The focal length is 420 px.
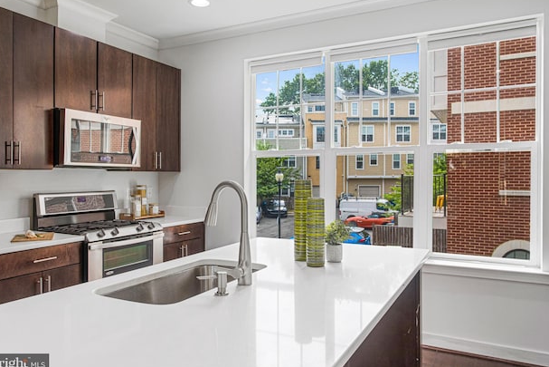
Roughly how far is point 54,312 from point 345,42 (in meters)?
3.06

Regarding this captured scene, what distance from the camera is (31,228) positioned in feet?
10.7

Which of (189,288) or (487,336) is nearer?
(189,288)

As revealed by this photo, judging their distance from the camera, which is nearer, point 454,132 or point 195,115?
point 454,132

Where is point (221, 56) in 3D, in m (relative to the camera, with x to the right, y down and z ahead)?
(-0.53, -1.27, 4.16)

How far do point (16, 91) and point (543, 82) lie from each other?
11.8ft

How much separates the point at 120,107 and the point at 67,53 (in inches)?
24.2

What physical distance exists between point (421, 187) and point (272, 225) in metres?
1.46

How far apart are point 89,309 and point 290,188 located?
2.81m

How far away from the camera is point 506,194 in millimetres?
3091

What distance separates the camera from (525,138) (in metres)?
3.01

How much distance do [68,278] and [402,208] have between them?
2.57m

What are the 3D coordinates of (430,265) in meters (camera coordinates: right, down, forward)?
(1.20, 0.63, 3.21)

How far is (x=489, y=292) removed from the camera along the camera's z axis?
3033 millimetres

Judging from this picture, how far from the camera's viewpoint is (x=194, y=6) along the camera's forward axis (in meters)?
3.49

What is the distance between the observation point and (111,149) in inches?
137

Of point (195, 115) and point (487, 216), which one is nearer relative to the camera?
point (487, 216)

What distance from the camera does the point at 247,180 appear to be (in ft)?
13.4

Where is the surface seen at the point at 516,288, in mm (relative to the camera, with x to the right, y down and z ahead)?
(1717, 743, 2945)

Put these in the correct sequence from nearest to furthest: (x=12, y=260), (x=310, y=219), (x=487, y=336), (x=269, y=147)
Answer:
(x=310, y=219) → (x=12, y=260) → (x=487, y=336) → (x=269, y=147)

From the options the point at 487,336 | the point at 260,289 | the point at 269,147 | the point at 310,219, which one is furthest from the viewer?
the point at 269,147

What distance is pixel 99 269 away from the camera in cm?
298

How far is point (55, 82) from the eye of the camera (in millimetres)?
3079
